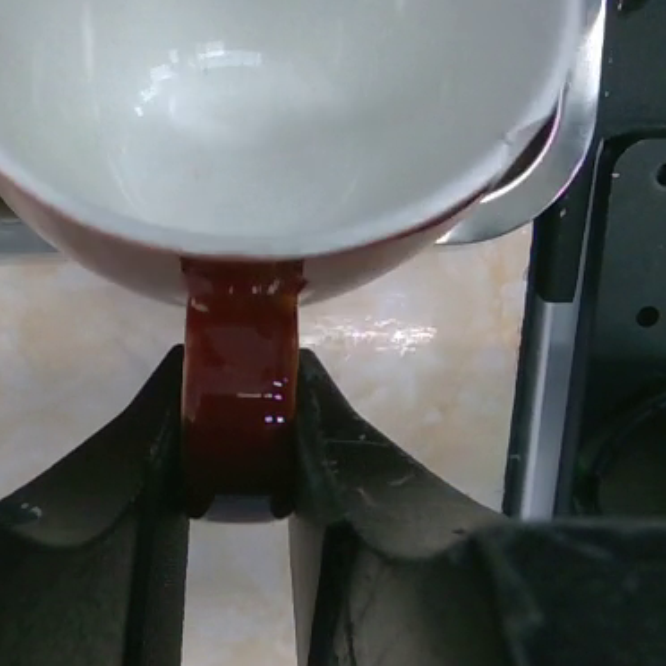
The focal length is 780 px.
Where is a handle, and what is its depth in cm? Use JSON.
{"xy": [242, 294], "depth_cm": 12.5}
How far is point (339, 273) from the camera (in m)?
0.128
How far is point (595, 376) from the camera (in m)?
0.226
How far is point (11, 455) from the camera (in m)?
0.253
